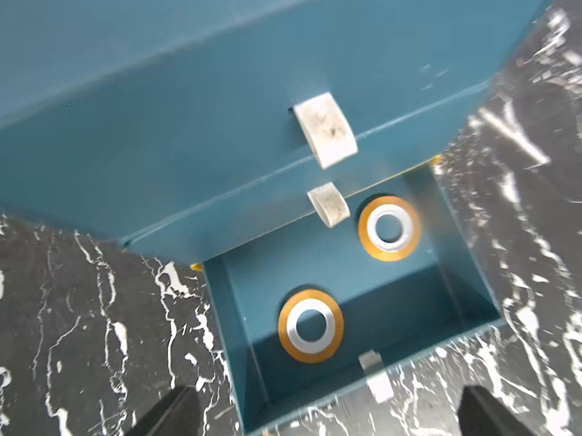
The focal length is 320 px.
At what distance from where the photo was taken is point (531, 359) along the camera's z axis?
9.33 inches

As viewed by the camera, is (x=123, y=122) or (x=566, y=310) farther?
(x=566, y=310)

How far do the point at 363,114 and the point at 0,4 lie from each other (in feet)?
0.344

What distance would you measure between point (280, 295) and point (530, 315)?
21.5 centimetres

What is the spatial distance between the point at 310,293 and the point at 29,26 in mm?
226

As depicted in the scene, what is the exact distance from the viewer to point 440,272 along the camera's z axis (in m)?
0.262

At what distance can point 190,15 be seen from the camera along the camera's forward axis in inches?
3.06

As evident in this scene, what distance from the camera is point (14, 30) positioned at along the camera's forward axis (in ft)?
0.271

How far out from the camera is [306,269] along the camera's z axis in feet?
0.915

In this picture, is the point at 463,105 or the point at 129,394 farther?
the point at 129,394

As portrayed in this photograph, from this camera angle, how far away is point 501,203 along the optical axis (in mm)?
271

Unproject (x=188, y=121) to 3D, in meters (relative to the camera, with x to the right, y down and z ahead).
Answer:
(-0.028, -0.025, 0.094)

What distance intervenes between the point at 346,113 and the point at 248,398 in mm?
195

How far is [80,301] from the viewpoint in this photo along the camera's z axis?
0.991 feet

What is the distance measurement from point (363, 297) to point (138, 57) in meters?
0.235

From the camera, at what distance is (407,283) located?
0.865 feet

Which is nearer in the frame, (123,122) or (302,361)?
(123,122)

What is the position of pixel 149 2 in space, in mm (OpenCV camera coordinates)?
(-32, -47, 80)

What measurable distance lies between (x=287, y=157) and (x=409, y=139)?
2.91 inches

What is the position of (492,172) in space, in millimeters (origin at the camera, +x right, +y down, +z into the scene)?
(191, -41, 279)

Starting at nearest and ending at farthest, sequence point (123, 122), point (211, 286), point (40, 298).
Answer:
1. point (123, 122)
2. point (211, 286)
3. point (40, 298)

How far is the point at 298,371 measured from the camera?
0.260 metres

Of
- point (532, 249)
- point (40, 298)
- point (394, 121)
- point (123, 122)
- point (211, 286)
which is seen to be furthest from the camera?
point (40, 298)
